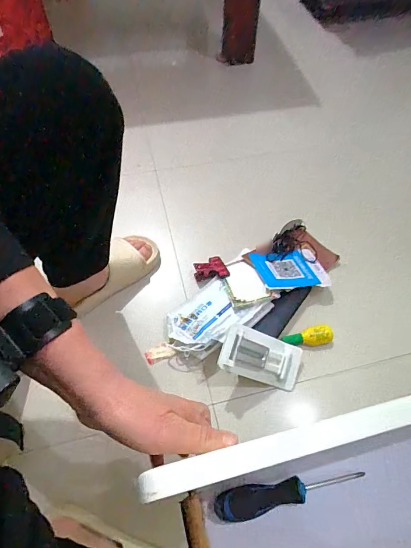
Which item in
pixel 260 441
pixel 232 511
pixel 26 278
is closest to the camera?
pixel 260 441

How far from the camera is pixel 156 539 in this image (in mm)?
487

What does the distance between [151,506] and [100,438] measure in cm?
13.1

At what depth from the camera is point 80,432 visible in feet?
1.823

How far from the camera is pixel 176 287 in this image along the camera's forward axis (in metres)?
0.723

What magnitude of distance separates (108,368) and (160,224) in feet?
2.574

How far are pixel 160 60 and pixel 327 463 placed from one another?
3.918 feet

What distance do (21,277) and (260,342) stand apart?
404 mm

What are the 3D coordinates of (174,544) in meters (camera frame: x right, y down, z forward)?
(-0.045, 0.392, 0.485)

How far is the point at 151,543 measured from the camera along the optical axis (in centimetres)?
48.4

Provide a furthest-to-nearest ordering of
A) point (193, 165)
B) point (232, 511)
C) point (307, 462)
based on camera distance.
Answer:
point (193, 165) → point (307, 462) → point (232, 511)

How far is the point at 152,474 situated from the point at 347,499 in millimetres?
295

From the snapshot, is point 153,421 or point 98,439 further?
point 98,439

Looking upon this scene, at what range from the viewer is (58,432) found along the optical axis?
0.550 metres

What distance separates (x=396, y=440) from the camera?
409 millimetres

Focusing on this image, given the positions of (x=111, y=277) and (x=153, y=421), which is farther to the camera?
(x=111, y=277)

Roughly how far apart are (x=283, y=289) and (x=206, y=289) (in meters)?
0.152

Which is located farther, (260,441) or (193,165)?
(193,165)

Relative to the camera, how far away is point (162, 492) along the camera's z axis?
21.9cm

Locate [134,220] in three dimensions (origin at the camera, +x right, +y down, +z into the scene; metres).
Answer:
(-0.217, -0.164, 1.027)

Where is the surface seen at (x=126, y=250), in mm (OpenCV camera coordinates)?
(-160, -47, 682)

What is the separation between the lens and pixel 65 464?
0.531 meters

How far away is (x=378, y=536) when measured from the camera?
0.374 m
